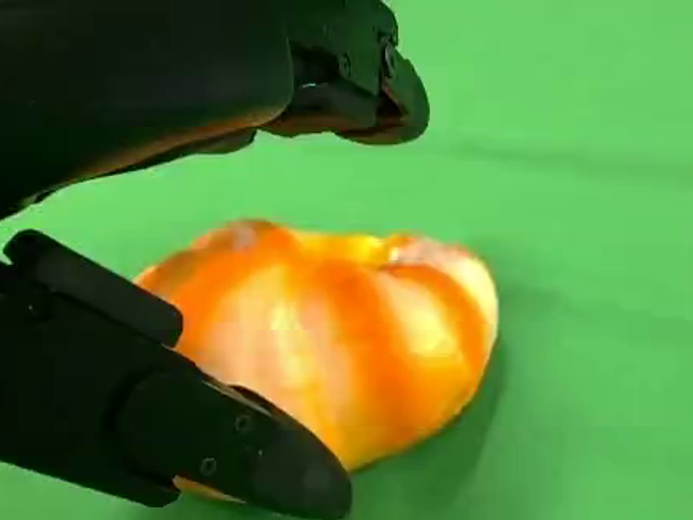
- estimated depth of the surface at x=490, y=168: 25cm.
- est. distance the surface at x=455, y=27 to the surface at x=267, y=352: 32cm.
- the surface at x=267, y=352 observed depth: 14cm.
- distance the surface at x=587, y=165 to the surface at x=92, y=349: 20cm.
